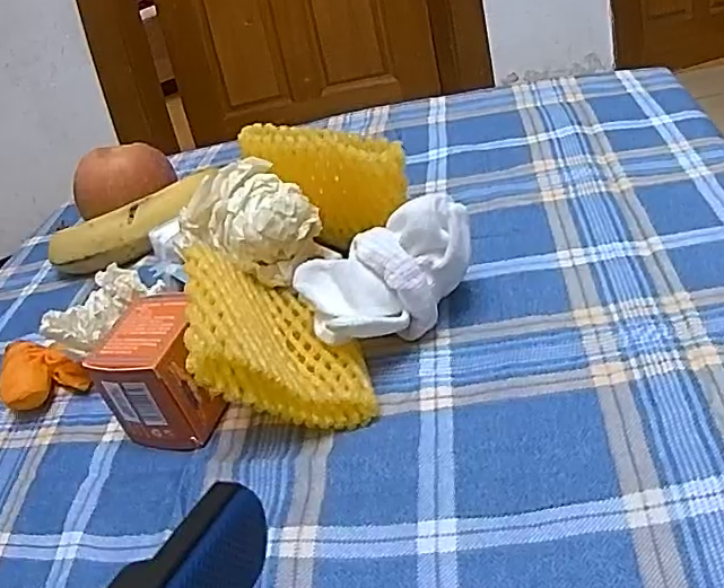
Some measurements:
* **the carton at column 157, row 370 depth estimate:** 25.9 centimetres.
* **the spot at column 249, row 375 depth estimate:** 25.0 centimetres.
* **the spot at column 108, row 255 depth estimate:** 43.7 centimetres.
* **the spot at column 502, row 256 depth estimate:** 33.9 centimetres.
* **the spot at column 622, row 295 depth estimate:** 28.7 centimetres.
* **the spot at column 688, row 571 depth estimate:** 17.4 centimetres.
